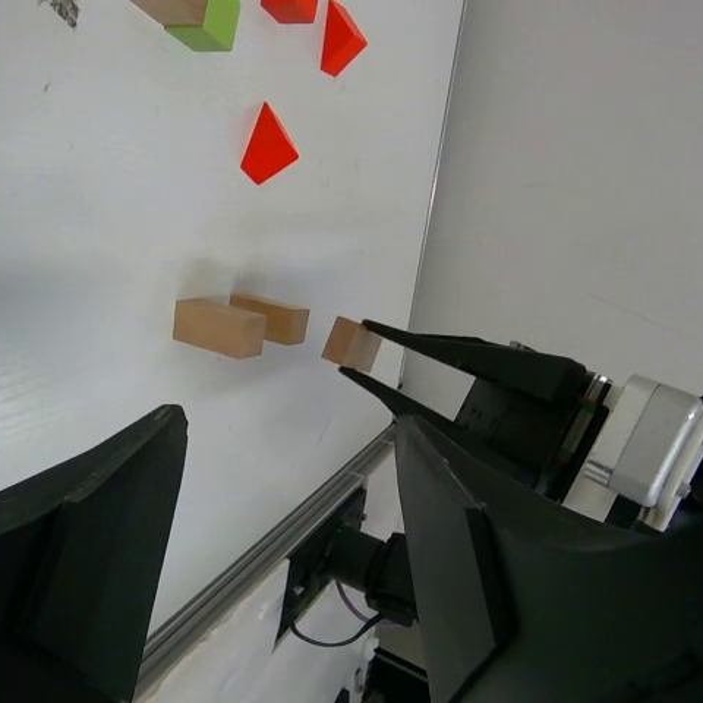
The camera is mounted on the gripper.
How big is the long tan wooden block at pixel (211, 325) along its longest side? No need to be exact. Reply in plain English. Estimated 6 cm.
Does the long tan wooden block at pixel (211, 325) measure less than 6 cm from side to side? yep
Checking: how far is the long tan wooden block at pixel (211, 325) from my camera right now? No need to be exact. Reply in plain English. Looks like 34 cm.
